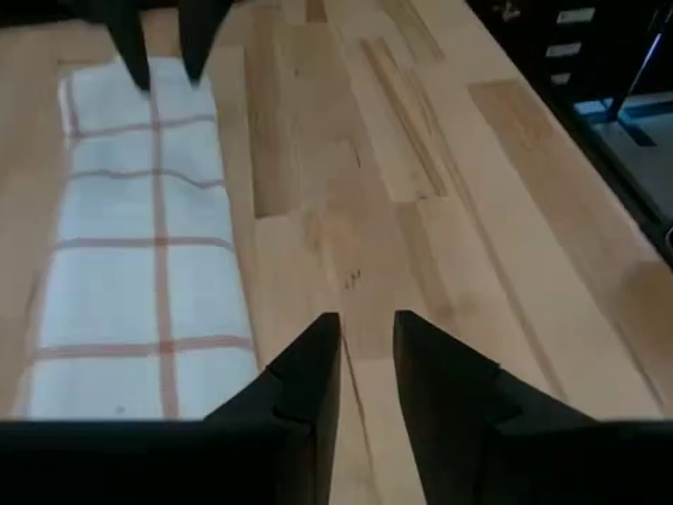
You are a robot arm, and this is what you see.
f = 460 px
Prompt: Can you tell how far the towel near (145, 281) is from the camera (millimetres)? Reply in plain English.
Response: The camera sees the towel near (145, 281) at a depth of 262mm.

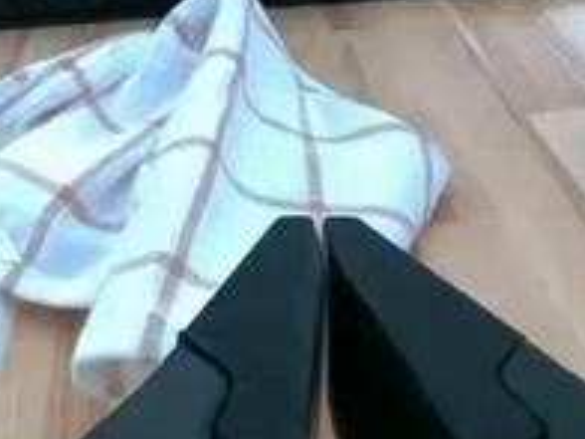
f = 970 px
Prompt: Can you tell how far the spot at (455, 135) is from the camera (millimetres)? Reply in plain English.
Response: The camera sees the spot at (455, 135) at a depth of 535mm.

